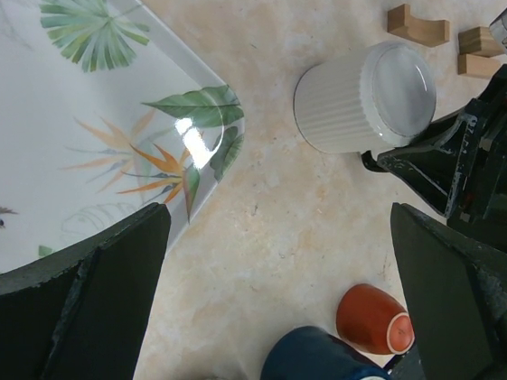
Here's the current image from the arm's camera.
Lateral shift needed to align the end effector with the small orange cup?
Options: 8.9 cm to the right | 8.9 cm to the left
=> 8.9 cm to the right
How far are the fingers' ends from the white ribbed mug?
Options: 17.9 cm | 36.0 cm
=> 17.9 cm
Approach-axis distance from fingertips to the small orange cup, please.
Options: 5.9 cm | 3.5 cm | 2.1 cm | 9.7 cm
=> 3.5 cm
